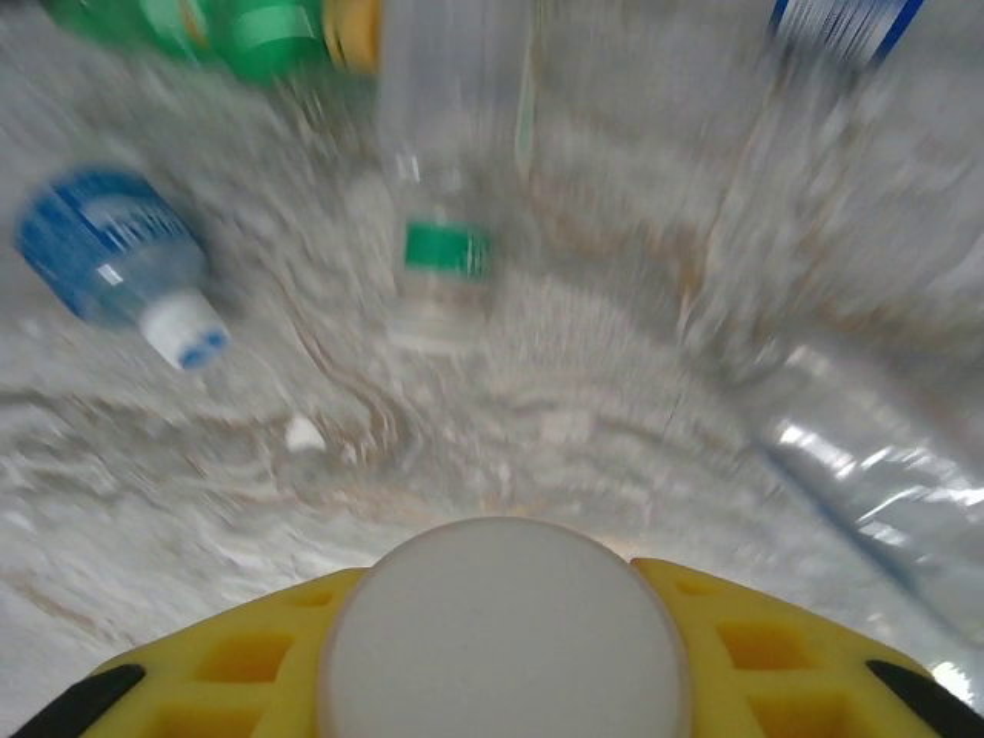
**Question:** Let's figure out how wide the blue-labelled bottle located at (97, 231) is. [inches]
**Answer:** roughly 2.4 inches

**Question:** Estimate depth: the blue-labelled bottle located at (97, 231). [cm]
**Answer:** roughly 25.1 centimetres

